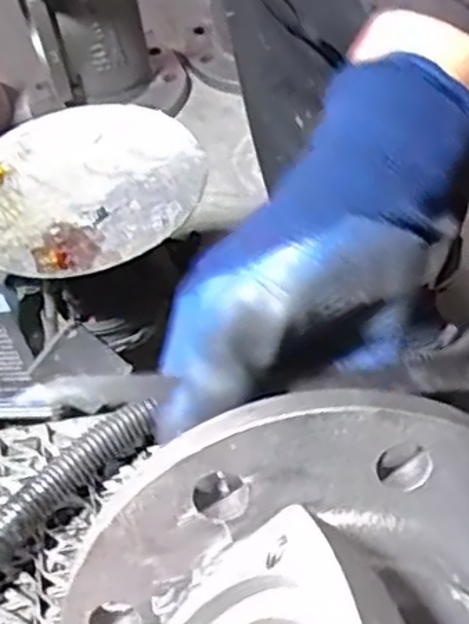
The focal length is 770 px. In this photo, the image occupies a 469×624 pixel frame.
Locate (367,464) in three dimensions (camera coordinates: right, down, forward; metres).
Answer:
(0.044, 0.050, 0.251)

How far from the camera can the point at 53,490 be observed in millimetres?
402

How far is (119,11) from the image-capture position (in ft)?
2.721

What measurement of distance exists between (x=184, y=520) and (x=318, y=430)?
0.176ft

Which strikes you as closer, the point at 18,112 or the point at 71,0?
the point at 71,0

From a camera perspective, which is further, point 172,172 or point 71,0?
point 71,0

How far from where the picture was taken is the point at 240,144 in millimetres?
921

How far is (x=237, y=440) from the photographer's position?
0.803ft

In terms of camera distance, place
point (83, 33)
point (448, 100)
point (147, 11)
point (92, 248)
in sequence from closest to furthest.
point (448, 100) < point (92, 248) < point (83, 33) < point (147, 11)

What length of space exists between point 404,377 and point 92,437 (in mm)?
180

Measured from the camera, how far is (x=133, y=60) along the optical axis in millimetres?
903

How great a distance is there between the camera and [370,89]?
0.279 m

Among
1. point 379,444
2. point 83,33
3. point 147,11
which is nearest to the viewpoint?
point 379,444

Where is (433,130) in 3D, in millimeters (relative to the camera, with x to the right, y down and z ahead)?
(71, -65, 275)

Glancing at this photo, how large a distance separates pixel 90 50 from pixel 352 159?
700 millimetres

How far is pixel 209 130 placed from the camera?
92.5cm

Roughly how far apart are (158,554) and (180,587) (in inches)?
0.59

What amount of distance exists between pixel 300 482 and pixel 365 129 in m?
0.128

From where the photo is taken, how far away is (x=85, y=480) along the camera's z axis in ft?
1.356

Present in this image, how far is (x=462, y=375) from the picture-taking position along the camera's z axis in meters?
0.310

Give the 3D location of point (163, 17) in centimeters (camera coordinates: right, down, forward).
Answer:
(-10.1, -42.1, 111.5)

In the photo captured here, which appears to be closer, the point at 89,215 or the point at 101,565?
the point at 101,565

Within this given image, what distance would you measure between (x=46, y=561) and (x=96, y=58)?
0.635m
